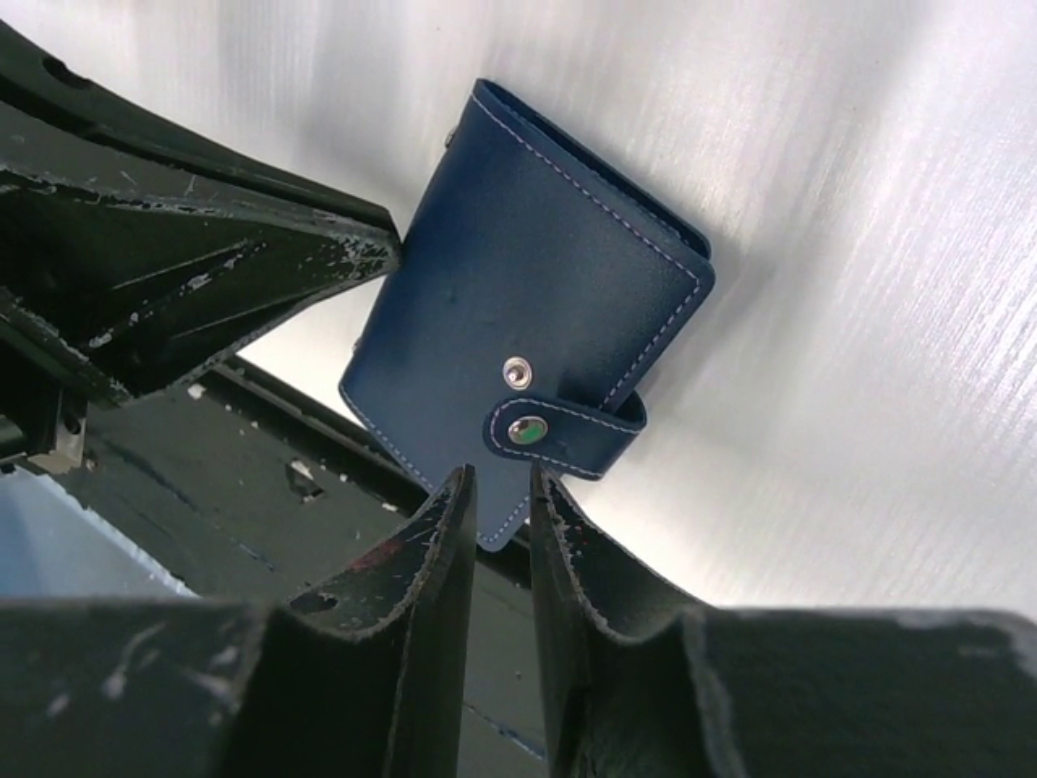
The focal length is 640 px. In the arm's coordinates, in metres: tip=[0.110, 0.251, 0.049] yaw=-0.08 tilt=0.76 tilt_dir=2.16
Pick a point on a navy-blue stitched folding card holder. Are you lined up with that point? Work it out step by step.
Navy-blue stitched folding card holder: at (548, 279)
Where the gripper would land, going straight down: (532, 459)
Error right in the image ~ -0.001 m
Error up in the image ~ 0.045 m
Image right, in the arm's axes = (cos(yaw), sin(yaw)) = (cos(-0.08), sin(-0.08)) = (0.997, -0.080)
Image up, in the arm's axes = (-sin(yaw), cos(yaw)) = (0.080, 0.997)
Move = error right * image right + error up * image up = -0.001 * (0.997, -0.080) + 0.045 * (0.080, 0.997) = (0.003, 0.045) m
Target = tip + move = (0.110, 0.251) + (0.003, 0.045) = (0.113, 0.296) m
Distance to move = sqrt(0.003**2 + 0.045**2) = 0.045 m
Lined up (within 0.02 m)? 0.045 >= 0.02, so no
